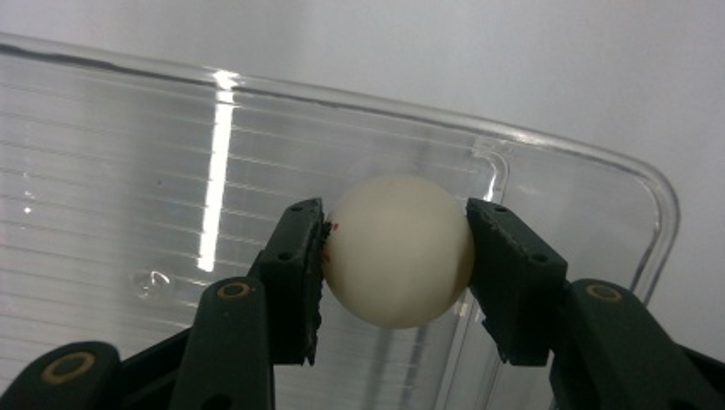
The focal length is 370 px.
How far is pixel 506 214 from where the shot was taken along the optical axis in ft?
0.295

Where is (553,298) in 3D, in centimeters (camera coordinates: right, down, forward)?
(3.6, 1.8, 7.0)

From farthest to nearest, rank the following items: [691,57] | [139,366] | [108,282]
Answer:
[108,282] → [691,57] → [139,366]

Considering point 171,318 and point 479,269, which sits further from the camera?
point 171,318

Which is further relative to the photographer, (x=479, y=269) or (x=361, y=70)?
(x=361, y=70)

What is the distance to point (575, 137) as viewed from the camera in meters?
0.139

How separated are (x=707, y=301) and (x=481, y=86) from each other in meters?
0.132

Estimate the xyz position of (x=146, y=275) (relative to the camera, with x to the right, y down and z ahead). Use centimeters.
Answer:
(-9.1, 3.0, 15.6)

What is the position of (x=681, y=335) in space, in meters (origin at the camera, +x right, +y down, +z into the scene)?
(0.137, 0.056, 0.158)

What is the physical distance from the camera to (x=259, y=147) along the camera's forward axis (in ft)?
0.464

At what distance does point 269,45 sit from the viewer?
133 millimetres

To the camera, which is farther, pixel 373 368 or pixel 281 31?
pixel 373 368

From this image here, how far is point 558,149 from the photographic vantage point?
14.0 cm

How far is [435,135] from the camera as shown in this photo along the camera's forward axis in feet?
0.458

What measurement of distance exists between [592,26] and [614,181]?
5.8 centimetres

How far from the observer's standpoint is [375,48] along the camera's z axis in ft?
0.436

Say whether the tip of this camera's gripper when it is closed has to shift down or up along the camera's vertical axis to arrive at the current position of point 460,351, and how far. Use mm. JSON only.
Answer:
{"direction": "down", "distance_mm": 57}

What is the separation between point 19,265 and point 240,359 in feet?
0.546

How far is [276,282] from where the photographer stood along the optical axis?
0.069m

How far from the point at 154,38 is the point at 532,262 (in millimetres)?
144

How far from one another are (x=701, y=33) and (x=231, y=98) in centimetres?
16.8

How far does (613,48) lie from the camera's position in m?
0.131

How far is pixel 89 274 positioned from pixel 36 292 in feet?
0.087

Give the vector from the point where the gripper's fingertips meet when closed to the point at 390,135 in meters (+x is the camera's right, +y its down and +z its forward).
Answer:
(0.001, -0.034, 0.026)

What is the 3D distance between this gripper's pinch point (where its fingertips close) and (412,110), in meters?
0.050

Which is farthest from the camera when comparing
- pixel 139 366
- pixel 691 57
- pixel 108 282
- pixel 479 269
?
pixel 108 282

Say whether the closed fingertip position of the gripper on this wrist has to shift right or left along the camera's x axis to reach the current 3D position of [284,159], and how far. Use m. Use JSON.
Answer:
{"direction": "left", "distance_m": 0.039}
